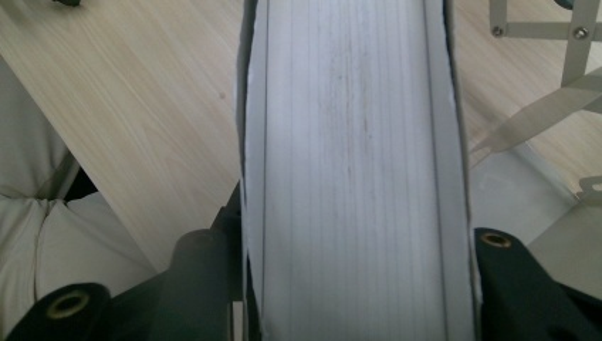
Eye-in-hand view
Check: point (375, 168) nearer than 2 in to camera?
nope
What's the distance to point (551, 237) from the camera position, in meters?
about 0.274 m
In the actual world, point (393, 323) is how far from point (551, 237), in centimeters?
about 29.4 cm
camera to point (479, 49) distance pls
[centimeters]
about 32.0 cm
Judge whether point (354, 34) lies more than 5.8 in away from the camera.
nope
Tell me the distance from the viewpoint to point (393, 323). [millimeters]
about 66 mm
